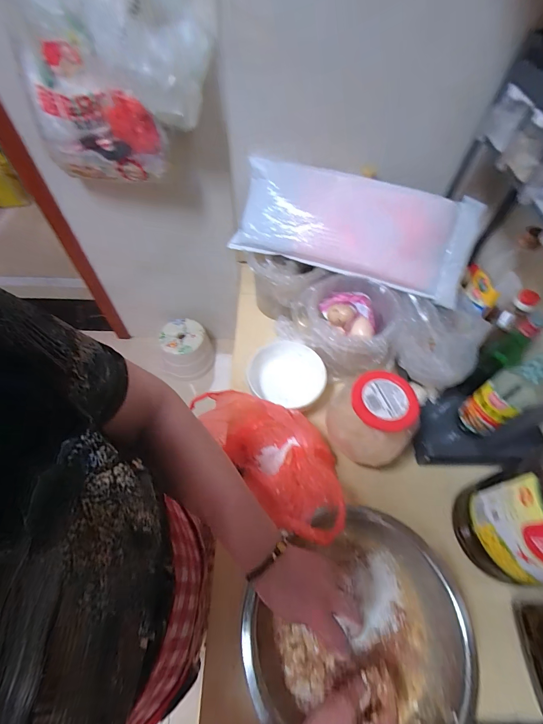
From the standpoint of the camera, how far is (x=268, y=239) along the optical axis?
67.5cm

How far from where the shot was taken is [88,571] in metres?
0.222

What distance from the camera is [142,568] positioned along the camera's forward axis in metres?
0.258

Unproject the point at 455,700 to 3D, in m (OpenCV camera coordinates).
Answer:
(0.207, 0.381, 0.371)

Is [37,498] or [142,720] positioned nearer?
[37,498]

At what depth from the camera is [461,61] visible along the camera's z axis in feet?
1.838

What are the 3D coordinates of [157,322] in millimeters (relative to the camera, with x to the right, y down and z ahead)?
(-512, -176, 1478)

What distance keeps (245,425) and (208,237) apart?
85.4 cm

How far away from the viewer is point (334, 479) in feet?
1.505

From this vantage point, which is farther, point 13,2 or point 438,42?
point 13,2

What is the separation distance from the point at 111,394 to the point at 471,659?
1.625 ft

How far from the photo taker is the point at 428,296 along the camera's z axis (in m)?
0.659

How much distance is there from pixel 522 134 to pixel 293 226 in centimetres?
36.8

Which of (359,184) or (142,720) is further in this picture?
(359,184)

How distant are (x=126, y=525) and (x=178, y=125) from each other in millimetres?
848

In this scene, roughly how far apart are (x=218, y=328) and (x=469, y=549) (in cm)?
132.2

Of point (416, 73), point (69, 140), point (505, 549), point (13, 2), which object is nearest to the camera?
point (505, 549)

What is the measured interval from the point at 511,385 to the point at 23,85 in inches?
47.99

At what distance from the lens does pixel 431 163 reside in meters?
0.811

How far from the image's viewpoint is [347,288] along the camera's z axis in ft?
2.248

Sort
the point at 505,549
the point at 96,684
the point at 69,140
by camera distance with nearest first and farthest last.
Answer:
the point at 96,684 → the point at 505,549 → the point at 69,140

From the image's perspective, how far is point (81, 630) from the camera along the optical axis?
213 mm

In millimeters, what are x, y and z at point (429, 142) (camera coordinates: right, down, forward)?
(361, -502, 753)
